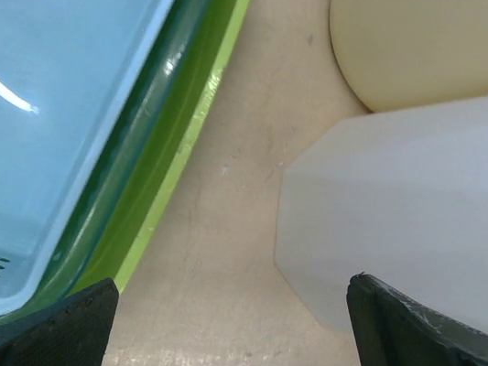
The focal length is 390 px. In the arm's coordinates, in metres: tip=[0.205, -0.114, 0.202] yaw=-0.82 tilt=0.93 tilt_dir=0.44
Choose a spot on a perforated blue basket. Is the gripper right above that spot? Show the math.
Perforated blue basket: pixel (1, 72)
Spot straight below the gripper: (158, 254)
Gap right in the image: about -0.109 m
Gap up in the image: about 0.121 m
Image right, in the arm's axes = (cos(yaw), sin(yaw)) = (cos(-0.82), sin(-0.82)) = (0.682, -0.731)
Image up, in the arm's axes = (-sin(yaw), cos(yaw)) = (0.731, 0.682)
Move = gap right * image right + gap up * image up = -0.109 * (0.682, -0.731) + 0.121 * (0.731, 0.682) = (0.014, 0.162) m
New position = tip + move = (0.205, -0.114) + (0.014, 0.162) = (0.219, 0.048) m
Length of the move = sqrt(0.014^2 + 0.162^2) = 0.163 m
Lined up (within 0.02 m)? 0.163 >= 0.02, so no
